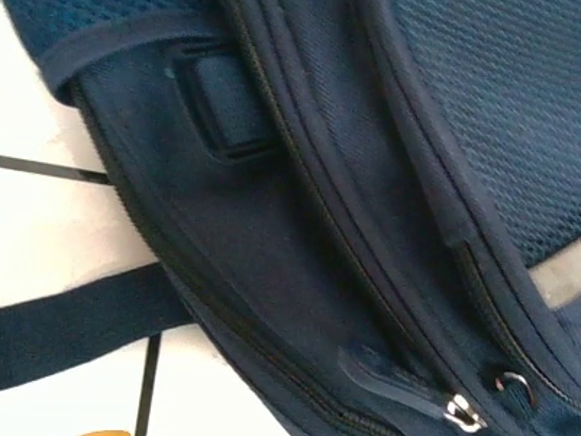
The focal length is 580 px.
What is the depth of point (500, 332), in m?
0.121
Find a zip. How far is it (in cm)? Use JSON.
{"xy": [380, 435], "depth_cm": 14.5}
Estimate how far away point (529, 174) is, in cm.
11.9
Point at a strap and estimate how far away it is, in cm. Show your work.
Pixel: (0, 348)
Opposite edges: (30, 302), (45, 376)
Span in pixels = sqrt((45 - 30)^2 + (376 - 302)^2) = 76 px
Real span: about 2.2 cm
Distance from the camera = focal length * real span / span in pixels = 580 * 2.2 / 76 = 16.8 cm
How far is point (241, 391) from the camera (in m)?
0.185
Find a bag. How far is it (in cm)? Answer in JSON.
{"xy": [467, 164], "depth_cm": 11.7}
